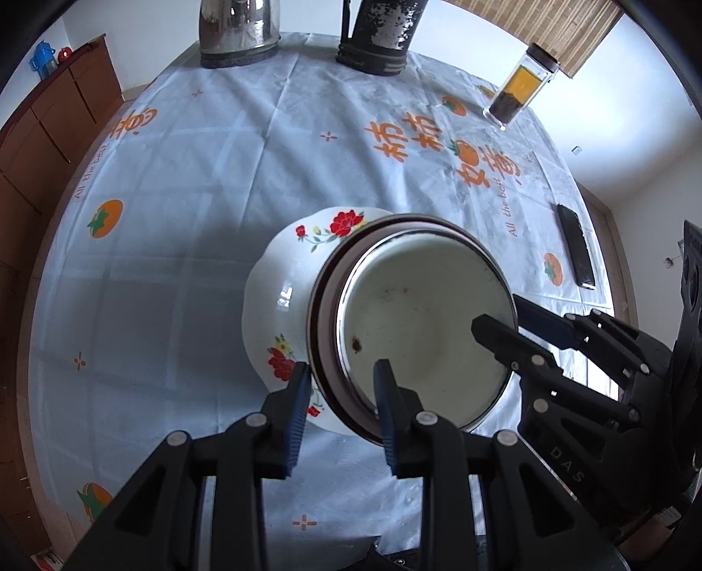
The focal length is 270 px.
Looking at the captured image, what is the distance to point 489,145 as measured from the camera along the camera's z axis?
0.359 metres

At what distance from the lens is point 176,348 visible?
7.81 inches

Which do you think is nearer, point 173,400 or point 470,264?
point 470,264

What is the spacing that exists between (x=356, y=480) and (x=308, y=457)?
0.159 ft

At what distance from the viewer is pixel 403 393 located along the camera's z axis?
94 millimetres

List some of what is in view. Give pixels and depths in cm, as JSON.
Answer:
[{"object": "metal bowl", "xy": [323, 308], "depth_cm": 11.7}, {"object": "white enamel bowl", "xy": [421, 316], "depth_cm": 17.0}]

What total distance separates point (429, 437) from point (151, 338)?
9.25 inches

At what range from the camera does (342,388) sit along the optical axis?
0.111m

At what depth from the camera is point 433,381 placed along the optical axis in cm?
15.8

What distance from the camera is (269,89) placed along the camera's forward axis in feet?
0.994

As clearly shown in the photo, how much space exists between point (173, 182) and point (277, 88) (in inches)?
8.75

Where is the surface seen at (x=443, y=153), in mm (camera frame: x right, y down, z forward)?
(141, -207, 319)

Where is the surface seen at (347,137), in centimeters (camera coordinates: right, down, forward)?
(0.5, -20.4, 29.3)

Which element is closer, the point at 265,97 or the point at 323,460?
the point at 323,460

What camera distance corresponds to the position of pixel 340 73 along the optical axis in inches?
13.53

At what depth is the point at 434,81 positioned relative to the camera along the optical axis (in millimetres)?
397

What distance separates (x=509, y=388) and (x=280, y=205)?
314mm
